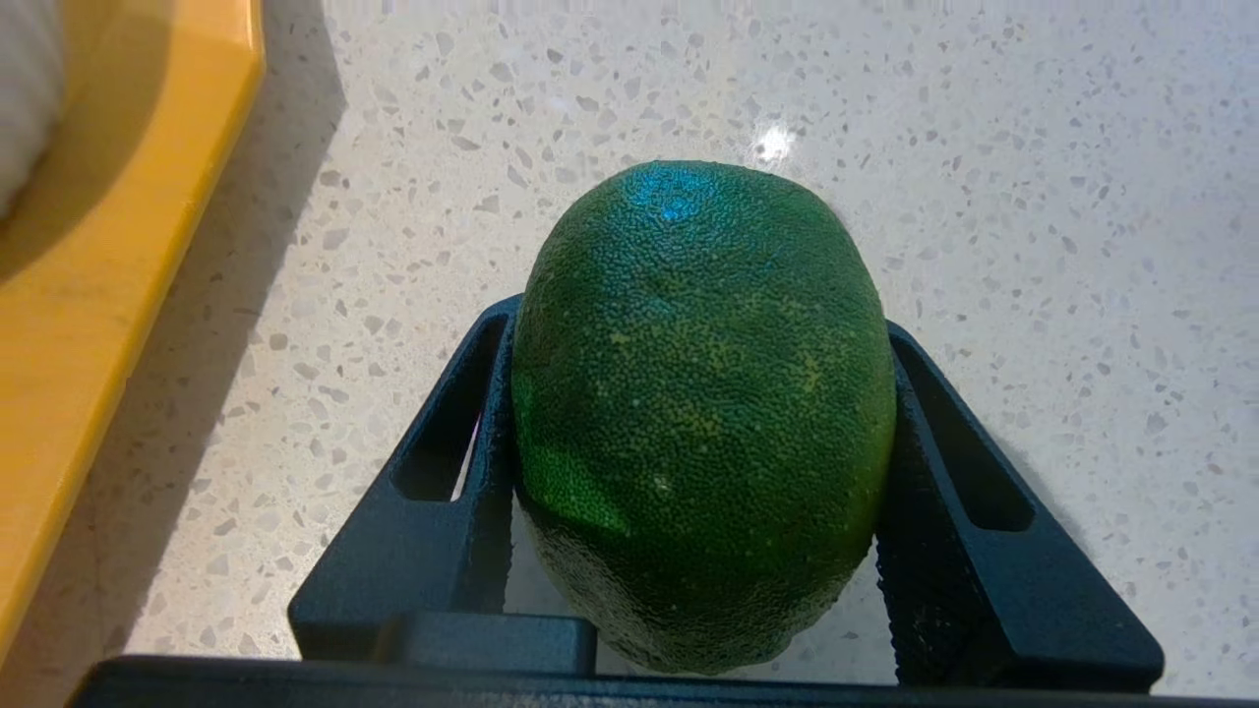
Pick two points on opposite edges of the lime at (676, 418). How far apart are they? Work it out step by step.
Physical size ≈ 5.5 cm
Endpoints: (514, 418), (895, 418)
Size in the image = 895 - 514 = 381 px
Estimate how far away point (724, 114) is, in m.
0.164
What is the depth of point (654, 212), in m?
0.088
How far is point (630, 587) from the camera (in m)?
0.085
